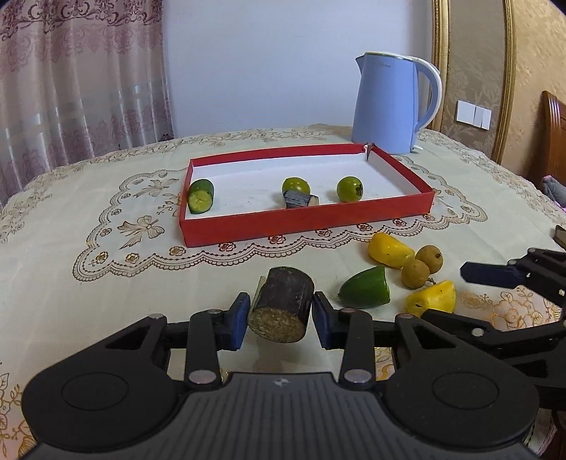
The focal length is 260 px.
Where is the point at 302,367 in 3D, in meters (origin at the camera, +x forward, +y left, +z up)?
(0.160, -0.014, -0.087)

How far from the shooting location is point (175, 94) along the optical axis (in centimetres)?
115.3

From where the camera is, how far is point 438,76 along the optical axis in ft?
1.379

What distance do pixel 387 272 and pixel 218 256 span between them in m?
0.164

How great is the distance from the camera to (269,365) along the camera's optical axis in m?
0.162

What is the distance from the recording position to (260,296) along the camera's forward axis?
0.443ft

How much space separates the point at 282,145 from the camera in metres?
0.548

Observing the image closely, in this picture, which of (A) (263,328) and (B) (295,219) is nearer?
(A) (263,328)

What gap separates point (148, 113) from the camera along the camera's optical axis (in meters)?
1.103

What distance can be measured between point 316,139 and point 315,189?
28.0 cm

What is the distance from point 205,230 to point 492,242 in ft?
1.178

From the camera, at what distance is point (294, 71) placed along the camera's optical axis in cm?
106.8

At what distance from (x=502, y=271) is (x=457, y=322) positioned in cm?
6.7

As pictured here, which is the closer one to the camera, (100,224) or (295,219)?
(295,219)

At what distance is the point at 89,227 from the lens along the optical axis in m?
0.297

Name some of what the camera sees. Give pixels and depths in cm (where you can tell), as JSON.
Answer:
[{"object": "red tray", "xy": [304, 226], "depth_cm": 28.3}, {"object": "light blue kettle", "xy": [389, 106], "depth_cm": 48.5}, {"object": "cream lace cloth", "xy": [106, 212]}, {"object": "wooden headboard", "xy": [555, 142]}]

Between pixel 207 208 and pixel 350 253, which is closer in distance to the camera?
pixel 350 253

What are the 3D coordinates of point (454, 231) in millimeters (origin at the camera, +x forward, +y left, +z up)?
(293, -226, 5)
